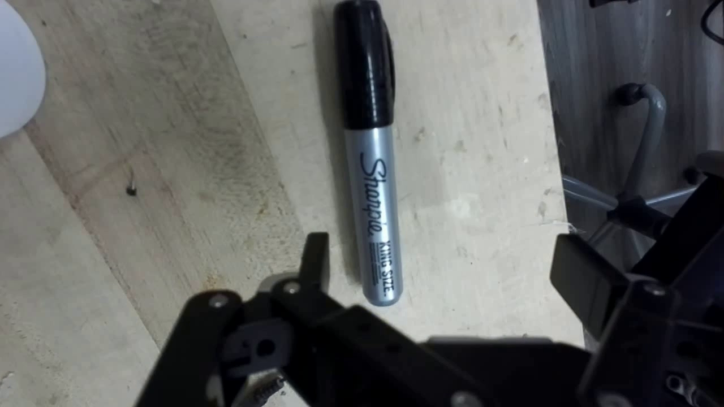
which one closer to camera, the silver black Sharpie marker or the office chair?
The silver black Sharpie marker

